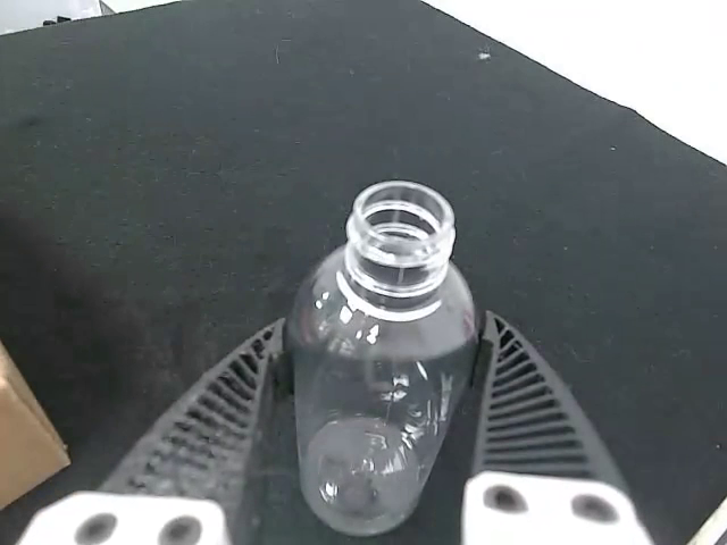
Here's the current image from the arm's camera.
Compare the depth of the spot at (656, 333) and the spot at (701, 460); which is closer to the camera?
the spot at (701, 460)

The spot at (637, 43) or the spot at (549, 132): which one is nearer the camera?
the spot at (549, 132)

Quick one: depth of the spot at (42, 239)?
22.2 centimetres

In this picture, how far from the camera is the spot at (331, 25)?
36.6 centimetres

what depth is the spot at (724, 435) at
18.5 centimetres

